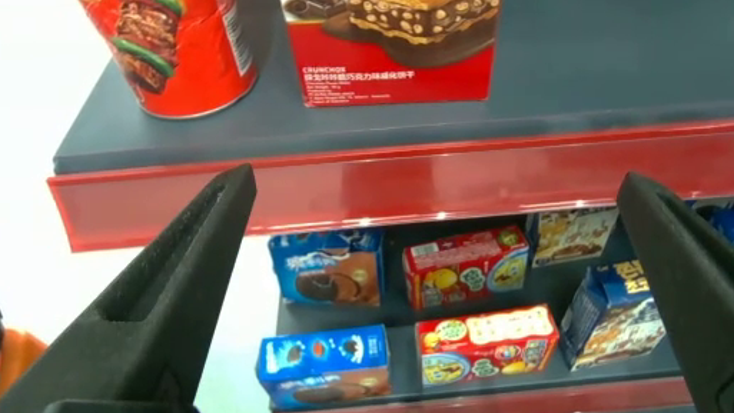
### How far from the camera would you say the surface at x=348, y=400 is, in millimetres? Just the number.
516

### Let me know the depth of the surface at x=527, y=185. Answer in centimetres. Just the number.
23

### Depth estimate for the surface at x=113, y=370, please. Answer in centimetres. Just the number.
7

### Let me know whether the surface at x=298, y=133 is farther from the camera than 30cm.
No.

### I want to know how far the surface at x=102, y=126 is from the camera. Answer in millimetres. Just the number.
249

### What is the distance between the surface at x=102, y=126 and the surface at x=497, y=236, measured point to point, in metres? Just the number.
0.43

